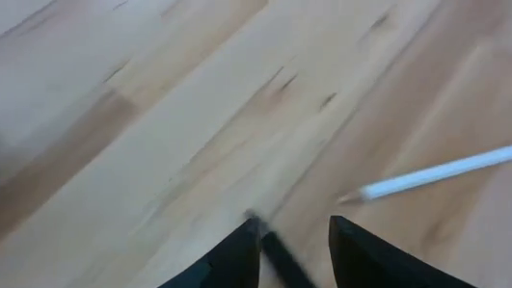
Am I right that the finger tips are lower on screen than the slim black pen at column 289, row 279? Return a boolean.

false

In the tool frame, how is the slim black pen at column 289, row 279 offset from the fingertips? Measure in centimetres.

0.1 right, 3.5 down, 1.8 forward

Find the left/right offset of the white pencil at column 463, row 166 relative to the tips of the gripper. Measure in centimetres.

9.2 right

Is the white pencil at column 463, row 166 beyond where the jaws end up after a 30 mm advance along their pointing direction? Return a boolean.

true

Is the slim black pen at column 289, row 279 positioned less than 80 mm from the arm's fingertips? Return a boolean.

true

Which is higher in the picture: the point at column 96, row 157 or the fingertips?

the point at column 96, row 157

